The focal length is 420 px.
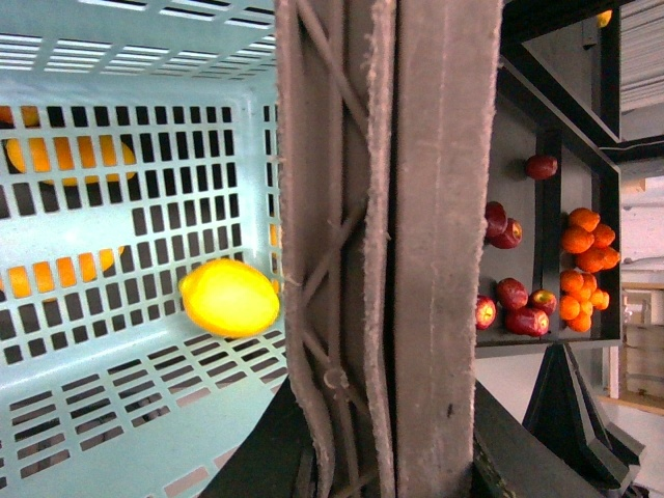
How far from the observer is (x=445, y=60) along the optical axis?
0.065 metres

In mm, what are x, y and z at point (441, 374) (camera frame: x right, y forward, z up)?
(18, 68, -20)

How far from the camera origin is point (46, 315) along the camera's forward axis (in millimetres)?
293

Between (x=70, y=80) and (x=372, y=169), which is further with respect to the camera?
(x=70, y=80)

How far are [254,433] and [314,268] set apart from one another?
0.031 metres

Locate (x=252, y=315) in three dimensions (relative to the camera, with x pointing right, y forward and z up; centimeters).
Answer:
(-6.4, 33.5, -4.9)

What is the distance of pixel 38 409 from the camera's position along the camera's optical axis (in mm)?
273

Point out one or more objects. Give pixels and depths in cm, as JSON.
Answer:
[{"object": "lemon", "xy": [229, 298], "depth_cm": 32.8}]

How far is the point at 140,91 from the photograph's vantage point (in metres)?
0.295

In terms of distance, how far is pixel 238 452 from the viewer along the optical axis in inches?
2.65

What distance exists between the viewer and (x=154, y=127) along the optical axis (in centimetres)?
31.2

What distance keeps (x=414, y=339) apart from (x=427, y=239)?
0.017 metres

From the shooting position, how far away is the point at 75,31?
0.618 ft

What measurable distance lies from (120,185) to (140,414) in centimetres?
16.3

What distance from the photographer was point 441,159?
67mm

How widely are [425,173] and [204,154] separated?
31.1 centimetres

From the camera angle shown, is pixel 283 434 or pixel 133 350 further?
pixel 133 350

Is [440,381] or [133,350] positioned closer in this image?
[440,381]
